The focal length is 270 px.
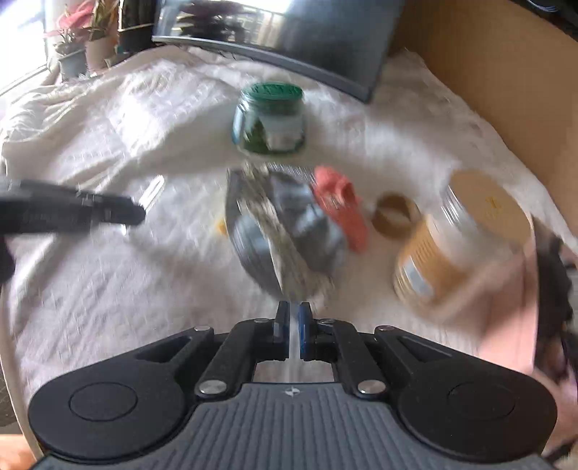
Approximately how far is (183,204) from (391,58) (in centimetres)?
32.0

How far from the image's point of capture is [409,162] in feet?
0.914

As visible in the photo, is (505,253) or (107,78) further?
(107,78)

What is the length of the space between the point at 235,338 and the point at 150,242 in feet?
0.481

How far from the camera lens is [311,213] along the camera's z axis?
0.184 m

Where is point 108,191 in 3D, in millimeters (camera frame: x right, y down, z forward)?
(-184, -52, 217)

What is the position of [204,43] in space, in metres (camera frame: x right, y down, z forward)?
(-0.183, -0.414, 0.417)

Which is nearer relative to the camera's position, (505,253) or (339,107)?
(505,253)

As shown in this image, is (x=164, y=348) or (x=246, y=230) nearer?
(x=164, y=348)

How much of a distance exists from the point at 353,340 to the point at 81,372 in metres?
0.081

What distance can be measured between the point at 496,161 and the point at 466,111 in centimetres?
7.2

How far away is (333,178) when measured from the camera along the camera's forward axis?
20.0 cm

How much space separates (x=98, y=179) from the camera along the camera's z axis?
8.96 inches

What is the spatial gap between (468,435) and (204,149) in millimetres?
316

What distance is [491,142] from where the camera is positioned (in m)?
0.246

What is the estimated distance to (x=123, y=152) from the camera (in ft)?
0.867

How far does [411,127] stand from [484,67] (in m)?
0.153

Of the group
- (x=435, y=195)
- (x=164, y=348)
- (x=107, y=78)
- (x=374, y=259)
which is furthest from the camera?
(x=107, y=78)

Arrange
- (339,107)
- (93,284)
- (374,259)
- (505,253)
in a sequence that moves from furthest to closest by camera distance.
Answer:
1. (339,107)
2. (374,259)
3. (93,284)
4. (505,253)

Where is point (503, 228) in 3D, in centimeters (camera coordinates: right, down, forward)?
(12.0, -0.9, 11.7)

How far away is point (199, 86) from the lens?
0.311 m

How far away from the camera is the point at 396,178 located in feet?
0.910

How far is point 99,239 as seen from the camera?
0.182 metres
